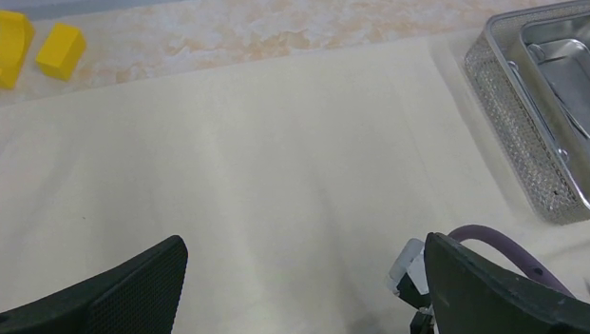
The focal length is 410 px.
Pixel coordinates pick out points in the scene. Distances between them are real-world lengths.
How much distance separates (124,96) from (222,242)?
7.35 inches

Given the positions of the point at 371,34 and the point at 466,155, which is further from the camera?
the point at 371,34

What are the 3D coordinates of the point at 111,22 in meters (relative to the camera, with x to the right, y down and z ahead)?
(-0.205, -0.161, 0.471)

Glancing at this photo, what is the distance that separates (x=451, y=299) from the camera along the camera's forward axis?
0.383 ft

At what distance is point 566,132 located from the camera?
0.423 m

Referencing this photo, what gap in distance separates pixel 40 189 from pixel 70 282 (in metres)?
0.094

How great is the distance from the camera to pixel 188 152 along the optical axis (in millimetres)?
422

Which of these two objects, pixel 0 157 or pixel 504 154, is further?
pixel 504 154

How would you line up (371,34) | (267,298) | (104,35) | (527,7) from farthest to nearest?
(527,7), (371,34), (104,35), (267,298)

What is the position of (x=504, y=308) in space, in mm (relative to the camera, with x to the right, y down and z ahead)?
(45, 31, 86)

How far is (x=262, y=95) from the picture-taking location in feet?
1.512

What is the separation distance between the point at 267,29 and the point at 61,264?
33.3 cm

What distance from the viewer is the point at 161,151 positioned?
418 millimetres

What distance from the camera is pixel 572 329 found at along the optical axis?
6.4cm

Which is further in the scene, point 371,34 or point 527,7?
point 527,7

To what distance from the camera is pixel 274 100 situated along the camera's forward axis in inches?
18.14

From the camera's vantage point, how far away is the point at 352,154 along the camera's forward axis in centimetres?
44.8

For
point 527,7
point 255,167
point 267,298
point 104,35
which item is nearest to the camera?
point 267,298

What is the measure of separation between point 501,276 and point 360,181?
0.341 m

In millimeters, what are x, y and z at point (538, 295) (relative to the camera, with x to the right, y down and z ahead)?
(53, 28, 85)

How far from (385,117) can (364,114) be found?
0.98 inches

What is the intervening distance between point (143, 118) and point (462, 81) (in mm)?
377

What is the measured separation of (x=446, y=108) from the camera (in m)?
0.491
